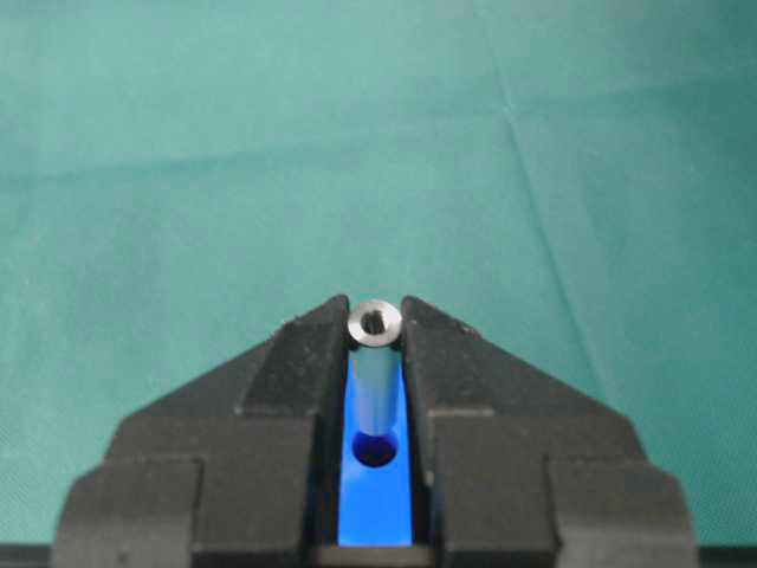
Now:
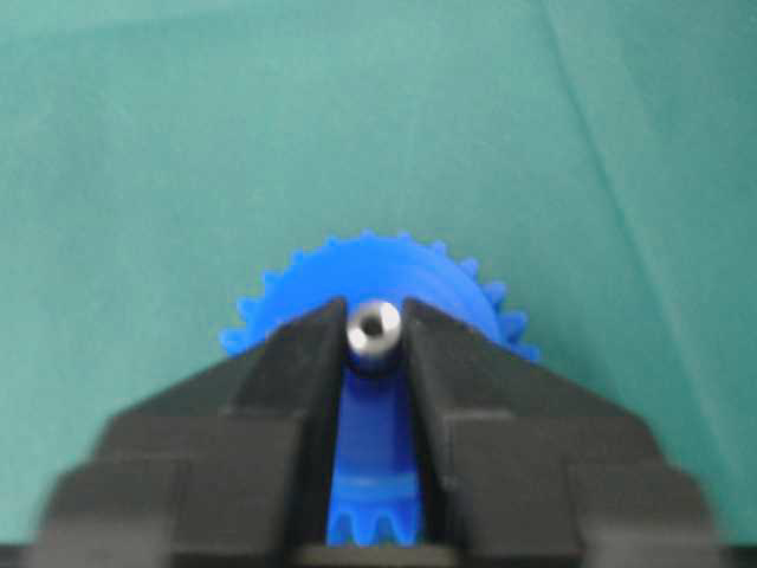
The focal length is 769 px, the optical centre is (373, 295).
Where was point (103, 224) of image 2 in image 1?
[156, 328]
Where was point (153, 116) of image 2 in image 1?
[198, 239]
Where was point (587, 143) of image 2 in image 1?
[551, 269]
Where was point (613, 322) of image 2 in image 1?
hidden
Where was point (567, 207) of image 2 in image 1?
[533, 321]
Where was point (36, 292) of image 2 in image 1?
[100, 383]
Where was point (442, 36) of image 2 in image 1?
[435, 177]
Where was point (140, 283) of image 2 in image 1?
[184, 377]
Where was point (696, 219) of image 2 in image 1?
[638, 333]
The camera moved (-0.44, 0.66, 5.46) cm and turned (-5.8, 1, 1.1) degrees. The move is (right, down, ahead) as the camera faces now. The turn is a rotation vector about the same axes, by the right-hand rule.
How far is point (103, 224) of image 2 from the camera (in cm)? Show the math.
Same point in image 1: (156, 328)
Lens distortion: small
With the camera's turn undone = (156, 328) rotated by (5.8, -1, -1.1) degrees = (141, 254)
Parallax in x = 141 - 103 = 38 px
Pixels from centre = 141 - 373 = -232 px
Depth = (focal length * move right - pixels from centre * move ahead) / parallax = (769 * (-0.44) - (-232) * 5.46) / 38 = (-338.36 - (-1266.72)) / 38 = 928.36 / 38 = 24.4 cm
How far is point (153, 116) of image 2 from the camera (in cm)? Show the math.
Same point in image 1: (198, 239)
Lens distortion: small
With the camera's turn undone = (198, 239) rotated by (5.8, -1, -1.1) degrees = (180, 163)
Parallax in y = 163 - 116 = 47 px
Pixels from centre = 163 - 295 = -132 px
Depth = (focal length * move down - pixels from centre * move ahead) / parallax = (769 * 0.66 - (-132) * 5.46) / 47 = (507.54 - (-720.72)) / 47 = 1228.26 / 47 = 26.1 cm
